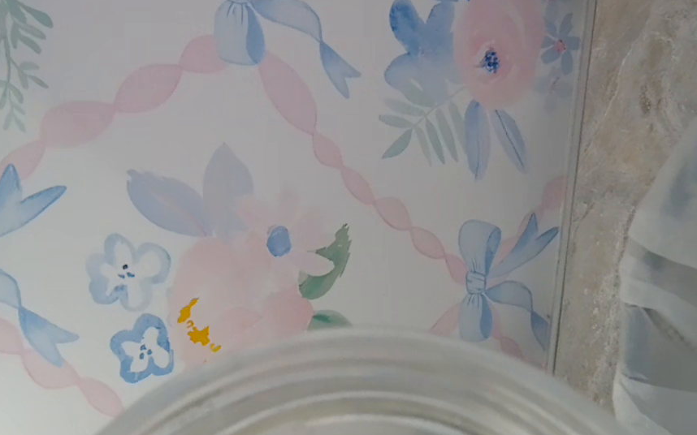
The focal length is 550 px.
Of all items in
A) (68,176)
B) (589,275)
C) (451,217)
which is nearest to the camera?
(68,176)

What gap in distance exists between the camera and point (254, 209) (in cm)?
58.2

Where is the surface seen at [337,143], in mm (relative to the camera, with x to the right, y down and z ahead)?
(-11, -74, 613)

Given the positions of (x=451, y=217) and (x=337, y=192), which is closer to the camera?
(x=337, y=192)

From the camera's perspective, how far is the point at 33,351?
20.11 inches

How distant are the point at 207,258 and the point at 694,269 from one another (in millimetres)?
463

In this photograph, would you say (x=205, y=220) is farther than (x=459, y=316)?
No

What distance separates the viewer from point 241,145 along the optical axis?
57.9 cm

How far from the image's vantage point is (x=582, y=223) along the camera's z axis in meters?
0.613

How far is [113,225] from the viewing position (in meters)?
0.536

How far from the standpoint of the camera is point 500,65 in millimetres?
683

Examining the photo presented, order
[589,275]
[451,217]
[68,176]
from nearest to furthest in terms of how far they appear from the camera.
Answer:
[68,176] → [589,275] → [451,217]

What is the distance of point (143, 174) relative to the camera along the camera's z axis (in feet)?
1.795

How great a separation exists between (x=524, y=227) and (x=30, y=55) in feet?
1.830

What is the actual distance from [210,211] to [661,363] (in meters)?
0.456

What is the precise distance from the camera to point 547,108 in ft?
2.313

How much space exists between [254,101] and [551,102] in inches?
14.96

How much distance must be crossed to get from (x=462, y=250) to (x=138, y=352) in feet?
1.234

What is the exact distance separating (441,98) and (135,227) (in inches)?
14.36

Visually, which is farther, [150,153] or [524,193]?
[524,193]

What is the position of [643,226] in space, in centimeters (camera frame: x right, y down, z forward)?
(11.1, 0.4, 19.9)

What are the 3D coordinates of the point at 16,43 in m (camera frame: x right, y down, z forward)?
(-0.294, -0.142, 0.518)

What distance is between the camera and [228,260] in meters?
0.572
